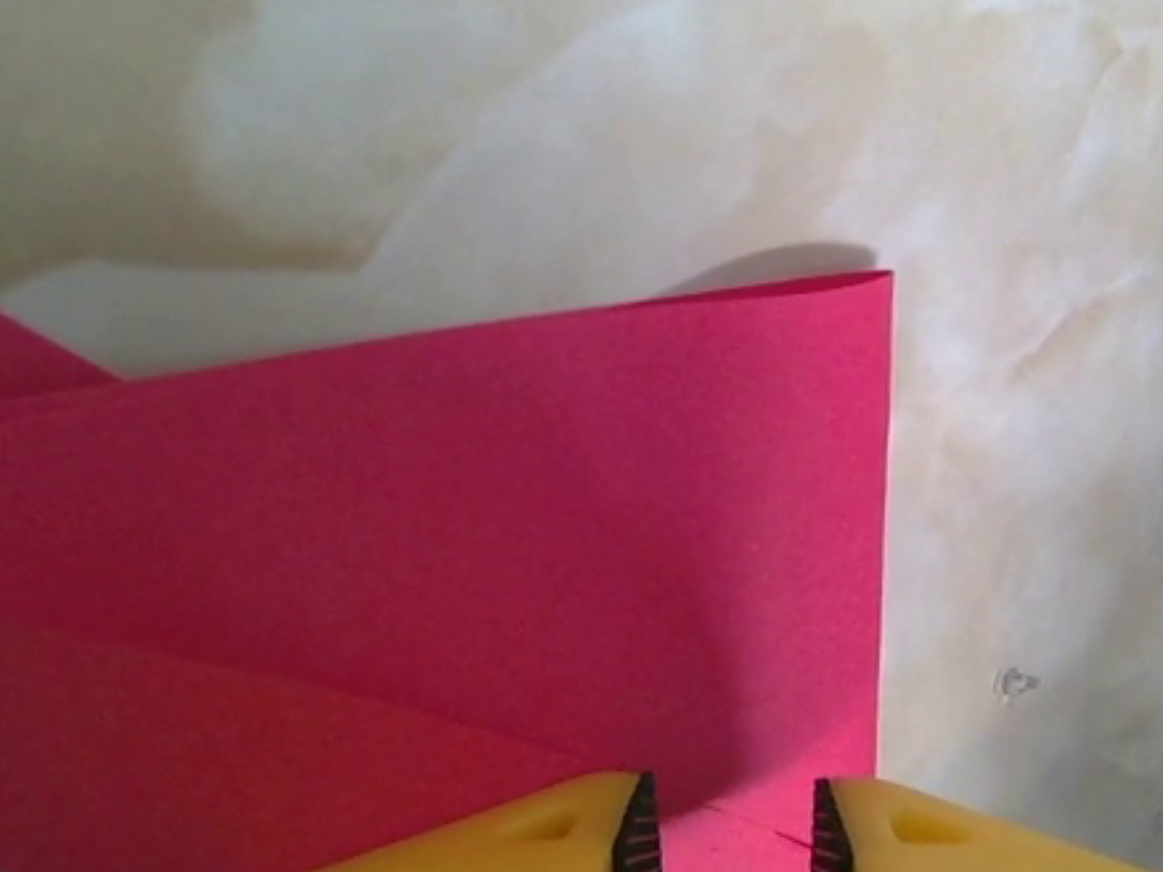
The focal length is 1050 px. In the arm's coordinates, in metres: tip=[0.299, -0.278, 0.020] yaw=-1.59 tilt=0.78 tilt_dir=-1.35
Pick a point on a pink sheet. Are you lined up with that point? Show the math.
Pink sheet: at (539, 552)
Going straight down, the gripper lands at: (691, 797)
Error right in the picture ≈ -0.016 m
Error up in the picture ≈ 0.029 m
Picture right, in the arm's axes = (cos(yaw), sin(yaw)) = (cos(-1.59), sin(-1.59)) = (-0.019, -1.000)
Picture up, in the arm's axes = (-sin(yaw), cos(yaw)) = (1.000, -0.019)
Move = error right × picture right + error up × picture up = -0.016 × (-0.019, -1.000) + 0.029 × (1.000, -0.019) = (0.029, 0.015) m
Target = tip + move = (0.299, -0.278) + (0.029, 0.015) = (0.328, -0.263) m
Distance to move = √(0.029² + 0.015²) = 0.033 m
Lined up (within 0.02 m)? 0.033 ≥ 0.02, so no
